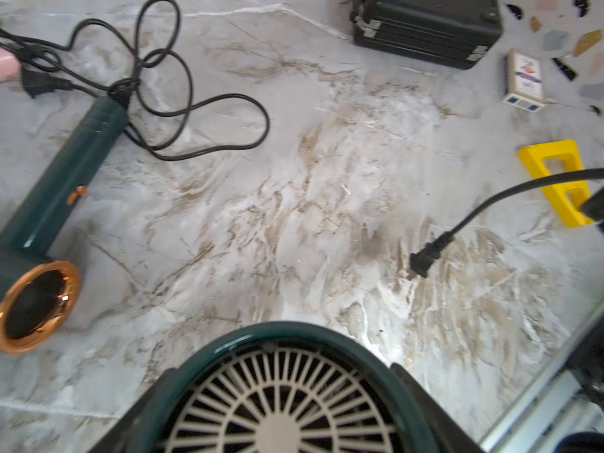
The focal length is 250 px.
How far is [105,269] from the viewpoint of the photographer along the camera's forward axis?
9.72 inches

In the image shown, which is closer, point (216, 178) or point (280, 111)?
point (216, 178)

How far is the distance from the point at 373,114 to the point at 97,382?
444 mm

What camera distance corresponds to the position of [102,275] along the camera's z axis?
24.5 centimetres

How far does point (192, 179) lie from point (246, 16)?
10.22 inches

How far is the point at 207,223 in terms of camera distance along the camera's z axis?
0.285 m

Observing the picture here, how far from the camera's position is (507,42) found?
1.655 feet

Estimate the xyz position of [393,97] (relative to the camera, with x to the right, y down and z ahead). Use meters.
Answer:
(0.136, -0.181, 0.402)

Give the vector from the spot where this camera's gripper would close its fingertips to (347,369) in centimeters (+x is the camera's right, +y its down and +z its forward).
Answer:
(1.9, -1.6, -2.2)

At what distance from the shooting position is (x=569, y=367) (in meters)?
0.345

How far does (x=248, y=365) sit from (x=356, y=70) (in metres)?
0.430

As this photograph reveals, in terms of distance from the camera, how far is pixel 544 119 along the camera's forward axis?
46.7 cm

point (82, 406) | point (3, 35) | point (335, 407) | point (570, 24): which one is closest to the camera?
point (335, 407)

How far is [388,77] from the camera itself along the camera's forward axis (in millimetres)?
411

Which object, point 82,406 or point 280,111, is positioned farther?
point 280,111

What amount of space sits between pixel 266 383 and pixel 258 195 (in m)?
0.254

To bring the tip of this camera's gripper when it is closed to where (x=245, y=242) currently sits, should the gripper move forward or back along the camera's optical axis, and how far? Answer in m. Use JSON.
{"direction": "forward", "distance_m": 0.196}

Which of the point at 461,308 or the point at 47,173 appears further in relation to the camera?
the point at 461,308

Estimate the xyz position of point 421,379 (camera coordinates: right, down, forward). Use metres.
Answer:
(0.135, 0.164, 0.295)

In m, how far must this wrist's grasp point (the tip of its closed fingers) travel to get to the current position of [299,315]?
0.193

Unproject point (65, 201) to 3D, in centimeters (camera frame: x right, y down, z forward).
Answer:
(-22.4, -2.3, 22.5)

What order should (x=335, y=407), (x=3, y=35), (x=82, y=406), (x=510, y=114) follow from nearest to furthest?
(x=335, y=407) < (x=82, y=406) < (x=3, y=35) < (x=510, y=114)

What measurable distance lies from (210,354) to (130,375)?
23.4 centimetres

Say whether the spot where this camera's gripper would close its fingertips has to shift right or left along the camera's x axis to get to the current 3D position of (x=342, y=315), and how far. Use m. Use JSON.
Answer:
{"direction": "right", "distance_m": 0.052}

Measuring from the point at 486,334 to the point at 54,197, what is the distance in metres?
0.494

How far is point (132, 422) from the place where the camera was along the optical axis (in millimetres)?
57

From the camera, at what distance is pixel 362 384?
6.8 centimetres
